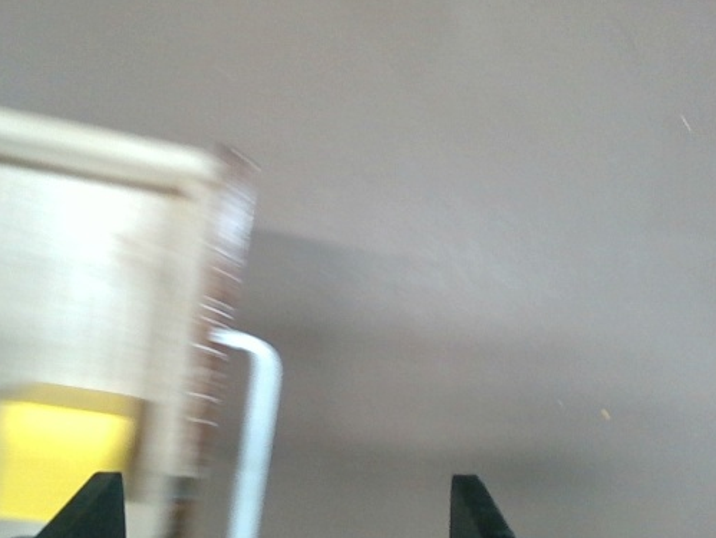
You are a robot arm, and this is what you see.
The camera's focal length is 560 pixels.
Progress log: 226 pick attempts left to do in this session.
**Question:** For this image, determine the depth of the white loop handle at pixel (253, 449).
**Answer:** 40.7 cm

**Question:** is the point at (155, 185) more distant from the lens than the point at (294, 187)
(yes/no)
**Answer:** No

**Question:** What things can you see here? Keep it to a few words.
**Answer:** Drawer or box, yellow block, pale handle, gripper tips, grey surface

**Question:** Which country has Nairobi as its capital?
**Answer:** Kenya

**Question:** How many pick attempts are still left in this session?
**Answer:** 226 pick attempts

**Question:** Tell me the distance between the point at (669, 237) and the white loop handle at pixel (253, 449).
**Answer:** 40.8 cm

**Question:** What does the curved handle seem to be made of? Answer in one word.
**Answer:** Metal

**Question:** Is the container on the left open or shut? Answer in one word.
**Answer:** Open

